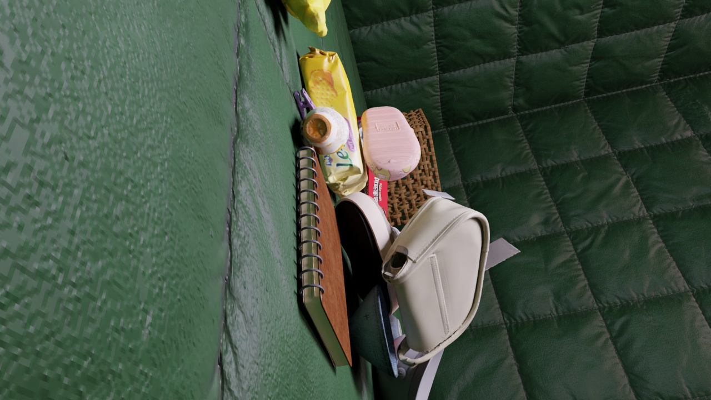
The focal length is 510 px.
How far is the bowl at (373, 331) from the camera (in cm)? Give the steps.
Edges: (376, 284), (392, 377)
Physical size across the view ~ 13.9 cm
Size in pixels = sqrt((392 - 376)**2 + (377 - 284)**2) = 94 px
Depth = focal length * physical size / size in pixels = 510 * 13.9 / 94 = 75.4 cm
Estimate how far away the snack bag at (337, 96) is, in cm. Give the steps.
Edges: (314, 47), (346, 195)
Physical size across the view ~ 25.3 cm
Size in pixels = sqrt((346 - 314)**2 + (195 - 47)**2) = 151 px
Depth = focal length * physical size / size in pixels = 510 * 25.3 / 151 = 85.5 cm
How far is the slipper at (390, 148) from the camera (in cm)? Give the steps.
Edges: (390, 106), (390, 180)
Physical size across the view ~ 12.7 cm
Size in pixels = 180 - 106 = 74 px
Depth = focal length * physical size / size in pixels = 510 * 12.7 / 74 = 87.5 cm
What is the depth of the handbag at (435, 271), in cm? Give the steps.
Edges: (440, 196), (413, 365)
Physical size across the view ~ 26.4 cm
Size in pixels = sqrt((440 - 413)**2 + (365 - 196)**2) = 171 px
Depth = focal length * physical size / size in pixels = 510 * 26.4 / 171 = 78.7 cm
